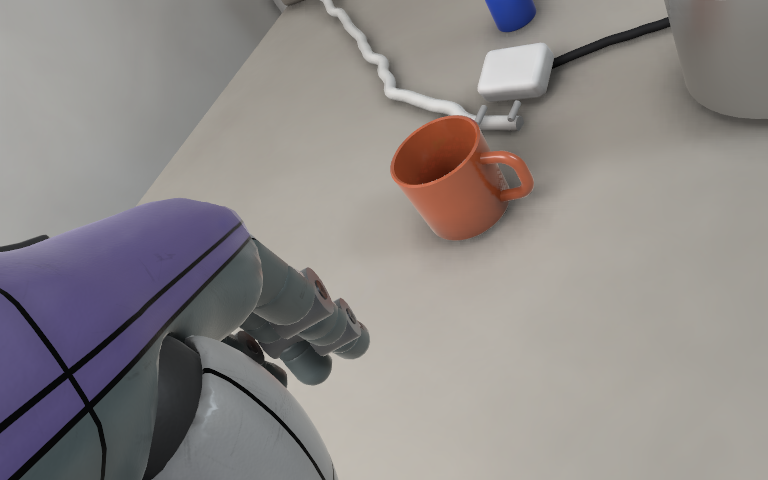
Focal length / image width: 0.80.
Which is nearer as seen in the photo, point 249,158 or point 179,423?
point 179,423

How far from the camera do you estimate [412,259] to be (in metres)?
0.604

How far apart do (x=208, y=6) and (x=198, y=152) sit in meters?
0.466

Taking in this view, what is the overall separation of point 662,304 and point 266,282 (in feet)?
1.222

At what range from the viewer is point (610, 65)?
0.636 metres

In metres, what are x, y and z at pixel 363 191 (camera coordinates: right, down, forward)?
(-0.024, -0.057, 0.718)

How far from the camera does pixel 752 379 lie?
0.382 metres

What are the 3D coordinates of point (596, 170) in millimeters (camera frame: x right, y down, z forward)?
(192, -63, 555)

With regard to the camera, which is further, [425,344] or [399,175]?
[399,175]

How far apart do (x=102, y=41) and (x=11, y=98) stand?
0.203 metres

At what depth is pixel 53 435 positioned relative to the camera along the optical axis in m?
0.061

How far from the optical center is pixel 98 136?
45.09 inches

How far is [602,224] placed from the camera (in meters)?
0.514

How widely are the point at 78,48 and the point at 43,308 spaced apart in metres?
1.217

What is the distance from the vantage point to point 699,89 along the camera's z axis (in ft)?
1.698

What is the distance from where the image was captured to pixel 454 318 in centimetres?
53.1

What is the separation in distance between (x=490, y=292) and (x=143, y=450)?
0.471 m

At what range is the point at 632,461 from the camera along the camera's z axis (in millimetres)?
387

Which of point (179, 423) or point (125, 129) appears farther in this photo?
point (125, 129)

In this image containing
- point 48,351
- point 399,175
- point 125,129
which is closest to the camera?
point 48,351

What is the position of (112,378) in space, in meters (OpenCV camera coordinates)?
(-0.031, 0.016, 0.070)

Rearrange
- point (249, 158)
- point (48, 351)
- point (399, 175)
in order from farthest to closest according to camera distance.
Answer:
point (249, 158), point (399, 175), point (48, 351)

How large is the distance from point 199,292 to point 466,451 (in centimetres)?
38.7
